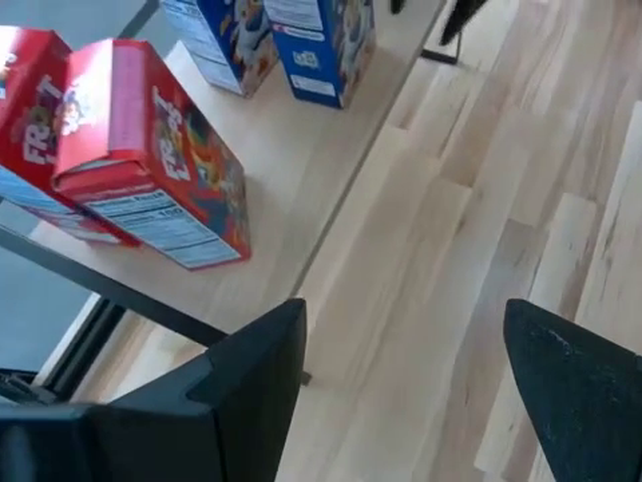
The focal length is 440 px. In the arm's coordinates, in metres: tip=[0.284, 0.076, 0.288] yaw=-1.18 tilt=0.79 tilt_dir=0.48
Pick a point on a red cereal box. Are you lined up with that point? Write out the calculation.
Red cereal box: at (2, 91)
Spot straight below the gripper: (418, 410)
Offset right in the picture ≈ -0.181 m
Offset up in the picture ≈ 0.117 m
Picture right, in the arm's axes = (cos(yaw), sin(yaw)) = (cos(-1.18), sin(-1.18)) = (0.381, -0.925)
Picture up, in the arm's axes = (-sin(yaw), cos(yaw)) = (0.925, 0.381)
Move = offset right × picture right + offset up × picture up = -0.181 × (0.381, -0.925) + 0.117 × (0.925, 0.381) = (0.039, 0.212) m
Target = tip + move = (0.284, 0.076) + (0.039, 0.212) = (0.323, 0.288) m
Length of the move = √(0.039² + 0.212²) = 0.216 m
Lined up (within 0.02 m)? 0.216 ≥ 0.02, so no
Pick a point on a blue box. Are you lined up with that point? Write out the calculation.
Blue box: at (222, 27)
Spot straight below the gripper: (418, 410)
Offset right in the picture ≈ -0.115 m
Offset up in the picture ≈ 0.217 m
Picture right, in the arm's axes = (cos(yaw), sin(yaw)) = (cos(-1.18), sin(-1.18)) = (0.381, -0.925)
Picture up, in the arm's axes = (-sin(yaw), cos(yaw)) = (0.925, 0.381)
Move = offset right × picture right + offset up × picture up = -0.115 × (0.381, -0.925) + 0.217 × (0.925, 0.381) = (0.157, 0.189) m
Target = tip + move = (0.284, 0.076) + (0.157, 0.189) = (0.441, 0.265) m
Length of the move = √(0.157² + 0.189²) = 0.246 m
Lined up (within 0.02 m)? 0.246 ≥ 0.02, so no
